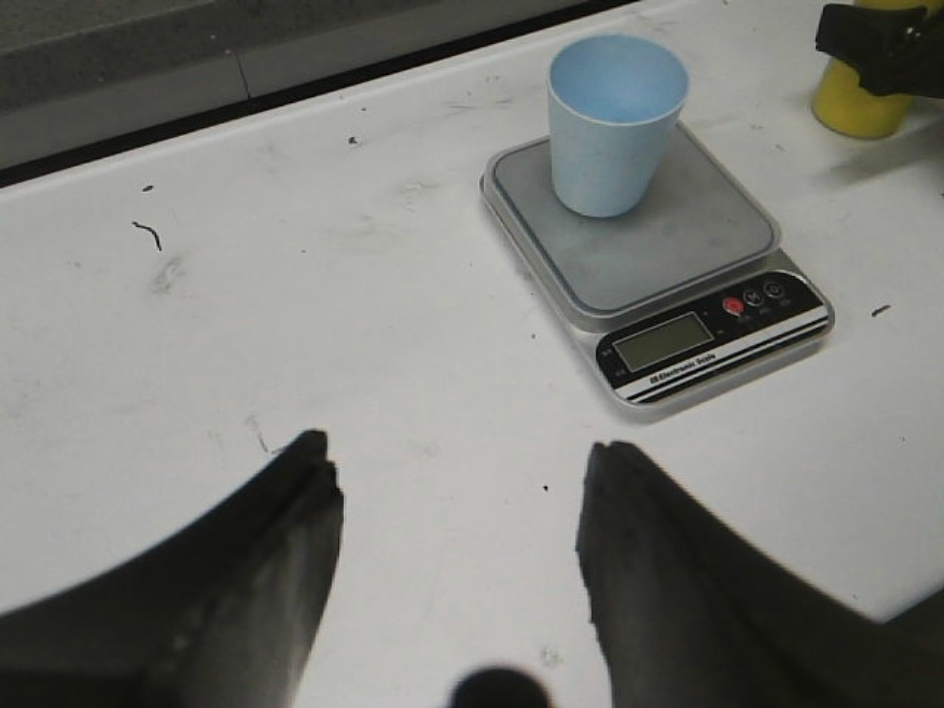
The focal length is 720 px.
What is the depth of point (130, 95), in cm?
50.9
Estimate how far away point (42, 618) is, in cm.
6.5
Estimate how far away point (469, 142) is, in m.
0.537
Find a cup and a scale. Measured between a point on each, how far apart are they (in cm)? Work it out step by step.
Cup: pixel (617, 87), depth ≈ 42.3 cm
Scale: pixel (680, 295), depth ≈ 41.9 cm
Difference across the image ≈ 12.6 cm
Depth difference = 42.3 − 41.9 = 0.4 cm
Straight-line distance = √(difference across the image² + depth difference²) = √(12.6² + 0.4²) = 12.6 cm
